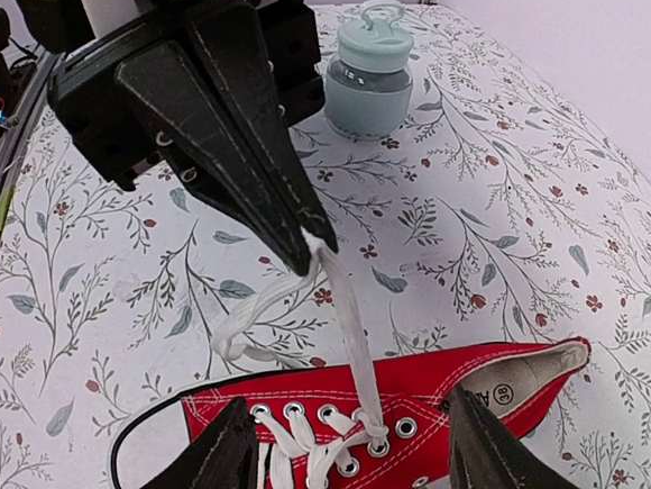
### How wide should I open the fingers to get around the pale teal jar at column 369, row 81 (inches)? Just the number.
2.8

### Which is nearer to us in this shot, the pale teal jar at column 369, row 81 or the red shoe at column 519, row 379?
red shoe

